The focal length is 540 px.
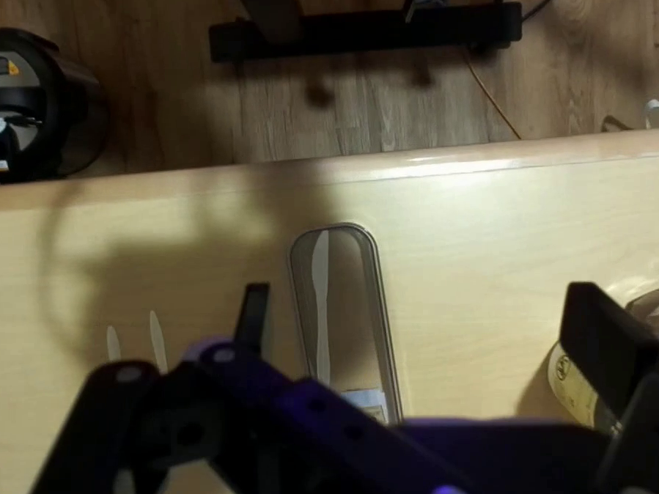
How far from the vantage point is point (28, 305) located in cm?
53.0

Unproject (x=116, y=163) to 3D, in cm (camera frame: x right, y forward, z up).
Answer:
(-50.2, 126.3, 19.8)

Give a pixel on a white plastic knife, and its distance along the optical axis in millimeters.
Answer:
(321, 294), 518 millimeters

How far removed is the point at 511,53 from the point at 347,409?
1.280m

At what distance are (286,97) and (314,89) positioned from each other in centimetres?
6.8

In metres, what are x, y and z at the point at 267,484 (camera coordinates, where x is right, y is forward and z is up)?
(-0.011, 0.099, -0.044)

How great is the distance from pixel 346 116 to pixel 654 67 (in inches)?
27.30

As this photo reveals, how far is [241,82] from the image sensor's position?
48.57 inches

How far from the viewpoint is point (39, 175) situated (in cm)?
109.7

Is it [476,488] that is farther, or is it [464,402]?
[464,402]

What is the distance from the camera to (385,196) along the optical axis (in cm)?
50.6

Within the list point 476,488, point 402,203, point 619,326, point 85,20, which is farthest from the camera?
point 85,20

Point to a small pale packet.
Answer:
(366, 399)

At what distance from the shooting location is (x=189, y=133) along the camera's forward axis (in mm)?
1249

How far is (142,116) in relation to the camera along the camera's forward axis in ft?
4.097

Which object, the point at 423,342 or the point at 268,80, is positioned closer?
the point at 423,342

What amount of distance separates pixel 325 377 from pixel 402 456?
1.518 feet

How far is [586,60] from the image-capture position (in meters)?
1.215

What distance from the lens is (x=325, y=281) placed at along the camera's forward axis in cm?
51.6
